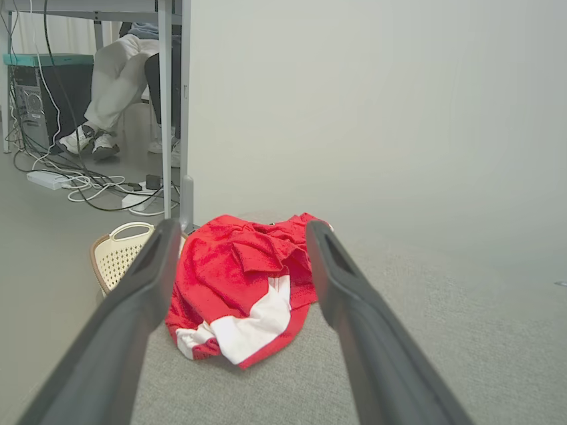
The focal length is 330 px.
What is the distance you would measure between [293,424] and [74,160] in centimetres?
179.3

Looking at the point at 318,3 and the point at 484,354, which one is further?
the point at 318,3

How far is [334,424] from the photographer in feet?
0.788

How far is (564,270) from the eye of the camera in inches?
27.91

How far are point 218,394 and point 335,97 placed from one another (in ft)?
2.195

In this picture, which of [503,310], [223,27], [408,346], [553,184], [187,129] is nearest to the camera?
[408,346]

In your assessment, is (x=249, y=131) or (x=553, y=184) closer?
(x=553, y=184)

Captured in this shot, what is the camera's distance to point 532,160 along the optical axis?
0.661 m

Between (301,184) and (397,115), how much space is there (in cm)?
27.8

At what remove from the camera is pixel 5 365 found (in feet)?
1.968

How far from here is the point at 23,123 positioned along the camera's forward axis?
1.603m

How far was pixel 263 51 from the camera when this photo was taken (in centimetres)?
77.5

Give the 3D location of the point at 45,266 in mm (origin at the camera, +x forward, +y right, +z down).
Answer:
(924, -732, 167)

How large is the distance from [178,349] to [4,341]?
0.685 metres

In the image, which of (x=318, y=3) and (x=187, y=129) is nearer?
(x=318, y=3)

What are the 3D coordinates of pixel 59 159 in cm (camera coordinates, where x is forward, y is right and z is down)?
(158.8, -118.1, -27.9)

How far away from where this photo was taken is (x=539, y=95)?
24.47 inches

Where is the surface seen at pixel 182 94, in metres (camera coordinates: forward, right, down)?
(0.901, -0.288, -0.337)

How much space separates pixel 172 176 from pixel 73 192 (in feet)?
1.682

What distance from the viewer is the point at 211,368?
26.9 cm

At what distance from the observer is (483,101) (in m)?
0.657

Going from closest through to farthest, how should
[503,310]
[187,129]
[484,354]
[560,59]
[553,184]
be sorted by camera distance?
1. [484,354]
2. [503,310]
3. [560,59]
4. [553,184]
5. [187,129]

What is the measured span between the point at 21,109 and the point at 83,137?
42.4 cm
